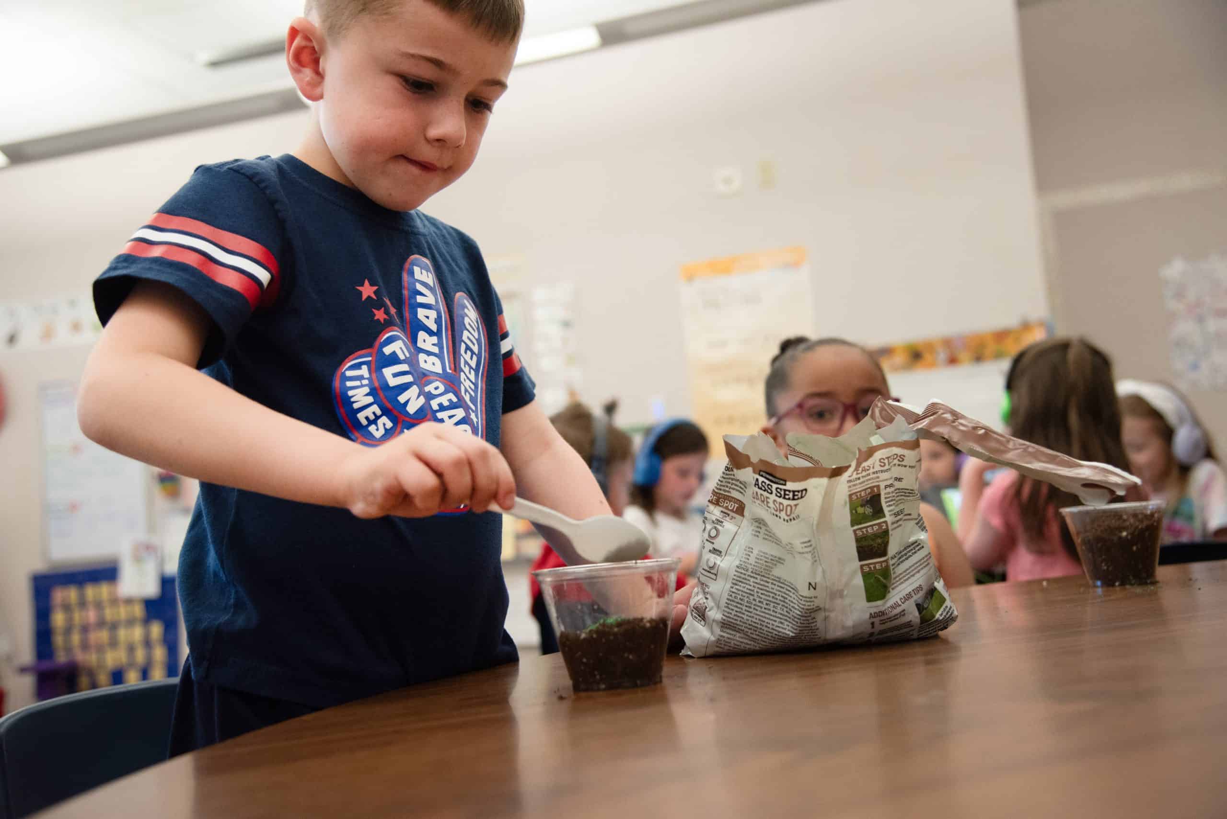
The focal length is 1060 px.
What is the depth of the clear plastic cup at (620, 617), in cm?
67.0
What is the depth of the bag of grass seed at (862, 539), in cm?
77.5
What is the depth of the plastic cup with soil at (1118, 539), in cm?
102.2
